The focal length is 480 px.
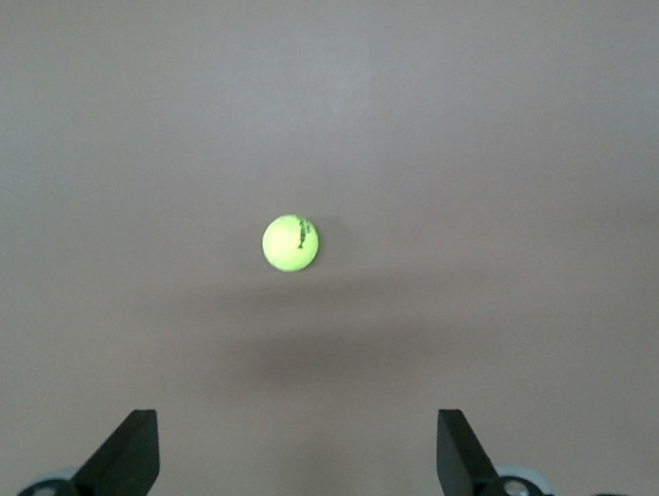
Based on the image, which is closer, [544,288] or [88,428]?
[544,288]

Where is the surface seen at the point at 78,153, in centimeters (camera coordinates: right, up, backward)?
(-31.2, 11.7, -58.3)

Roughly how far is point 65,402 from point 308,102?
20.13 inches

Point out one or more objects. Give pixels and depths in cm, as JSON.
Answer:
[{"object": "ball", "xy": [290, 244], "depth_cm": 54.3}]

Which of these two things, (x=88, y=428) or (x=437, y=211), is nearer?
(x=437, y=211)

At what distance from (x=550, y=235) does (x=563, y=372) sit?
0.603 ft

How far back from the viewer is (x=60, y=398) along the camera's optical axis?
637 millimetres

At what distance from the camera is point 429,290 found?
1.991 feet

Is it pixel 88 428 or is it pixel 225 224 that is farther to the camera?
pixel 88 428

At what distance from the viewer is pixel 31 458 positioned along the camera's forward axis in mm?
652

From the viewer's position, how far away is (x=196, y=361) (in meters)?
0.626

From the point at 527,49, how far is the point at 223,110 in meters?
0.373

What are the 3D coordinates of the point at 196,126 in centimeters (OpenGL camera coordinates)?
(-16.3, 14.9, -57.7)

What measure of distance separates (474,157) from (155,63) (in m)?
0.404

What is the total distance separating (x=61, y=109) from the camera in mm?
574

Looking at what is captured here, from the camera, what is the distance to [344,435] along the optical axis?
0.641 m

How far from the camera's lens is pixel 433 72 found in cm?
56.2

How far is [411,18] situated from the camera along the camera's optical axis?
1.812 ft
